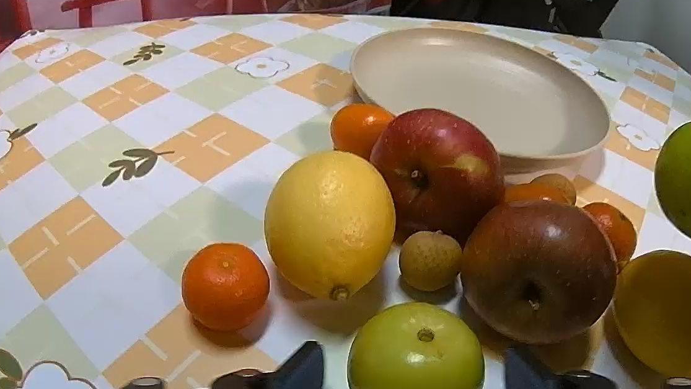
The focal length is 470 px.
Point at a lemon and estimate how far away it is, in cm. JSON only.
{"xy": [330, 208], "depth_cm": 17.5}
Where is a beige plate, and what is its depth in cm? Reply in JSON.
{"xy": [536, 110], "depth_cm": 35.0}
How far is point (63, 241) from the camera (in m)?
0.20
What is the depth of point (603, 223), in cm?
22.6
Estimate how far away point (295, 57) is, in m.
0.36
